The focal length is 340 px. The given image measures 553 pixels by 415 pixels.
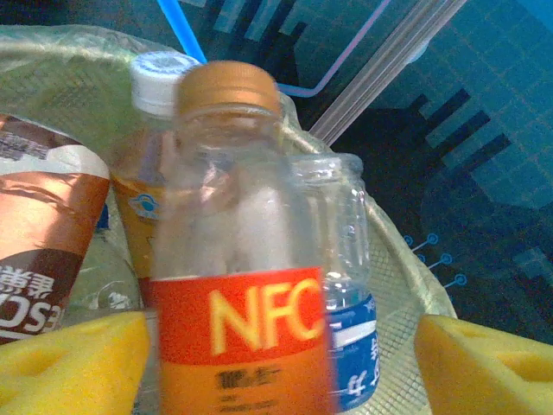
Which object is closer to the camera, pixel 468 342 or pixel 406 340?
pixel 468 342

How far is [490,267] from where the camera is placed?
1.589 ft

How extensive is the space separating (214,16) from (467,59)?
35.6 cm

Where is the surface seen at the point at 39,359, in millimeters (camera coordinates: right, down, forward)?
(-50, 32, 70)

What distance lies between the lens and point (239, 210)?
0.11 m

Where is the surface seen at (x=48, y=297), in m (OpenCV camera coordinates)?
(-0.081, 0.032, 0.119)

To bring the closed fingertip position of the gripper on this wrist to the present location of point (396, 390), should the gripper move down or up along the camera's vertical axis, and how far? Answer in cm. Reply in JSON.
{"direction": "down", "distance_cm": 5.9}

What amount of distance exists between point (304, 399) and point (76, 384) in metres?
0.07

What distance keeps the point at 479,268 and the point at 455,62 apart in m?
0.30

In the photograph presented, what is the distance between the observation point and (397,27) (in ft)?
1.66

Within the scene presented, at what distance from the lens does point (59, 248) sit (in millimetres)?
124

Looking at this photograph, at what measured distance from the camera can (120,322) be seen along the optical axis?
0.08 m

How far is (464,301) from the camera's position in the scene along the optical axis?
51.6 centimetres

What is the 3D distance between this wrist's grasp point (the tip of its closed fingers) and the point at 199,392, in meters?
0.03

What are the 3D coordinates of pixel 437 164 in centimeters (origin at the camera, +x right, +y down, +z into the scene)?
(25.1, -6.6, 52.1)

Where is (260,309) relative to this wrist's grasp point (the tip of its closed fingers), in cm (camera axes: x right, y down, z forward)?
(-0.6, -0.5, 0.3)

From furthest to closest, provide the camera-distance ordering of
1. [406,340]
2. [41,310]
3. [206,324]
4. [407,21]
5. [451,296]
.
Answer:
[451,296]
[407,21]
[406,340]
[41,310]
[206,324]

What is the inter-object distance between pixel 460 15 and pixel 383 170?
25.0cm

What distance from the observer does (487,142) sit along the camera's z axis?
1.535 feet

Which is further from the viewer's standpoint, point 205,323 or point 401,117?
point 401,117

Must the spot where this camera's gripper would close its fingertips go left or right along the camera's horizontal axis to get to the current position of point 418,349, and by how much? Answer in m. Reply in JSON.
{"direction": "right", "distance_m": 0.038}

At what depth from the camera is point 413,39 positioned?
507 millimetres

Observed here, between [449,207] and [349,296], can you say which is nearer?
[349,296]

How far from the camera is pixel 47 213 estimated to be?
4.80 inches

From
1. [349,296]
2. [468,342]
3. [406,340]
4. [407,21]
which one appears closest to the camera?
[468,342]

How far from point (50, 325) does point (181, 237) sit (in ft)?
0.20

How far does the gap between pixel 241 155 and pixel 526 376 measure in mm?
96
